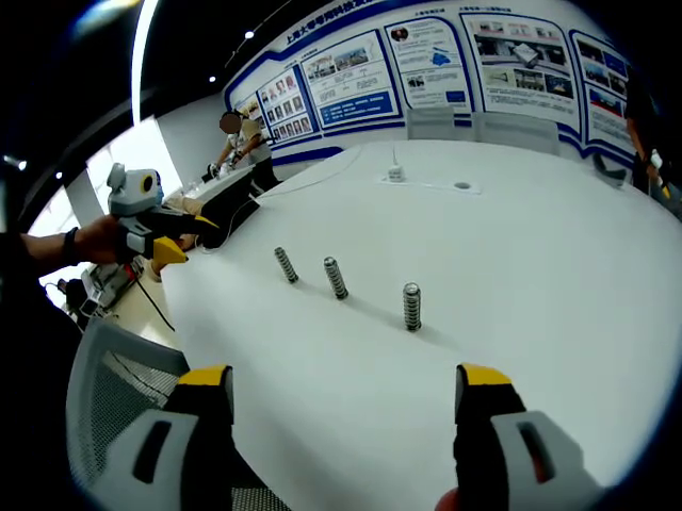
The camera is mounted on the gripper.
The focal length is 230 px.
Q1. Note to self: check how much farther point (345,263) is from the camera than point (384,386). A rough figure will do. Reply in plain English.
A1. The depth gap between point (384,386) and the farther point (345,263) is 15 cm.

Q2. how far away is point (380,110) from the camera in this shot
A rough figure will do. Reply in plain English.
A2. Along the camera's viewing axis, point (380,110) is 197 cm out.

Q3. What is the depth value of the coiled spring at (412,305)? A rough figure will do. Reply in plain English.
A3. The depth of the coiled spring at (412,305) is 19 cm.

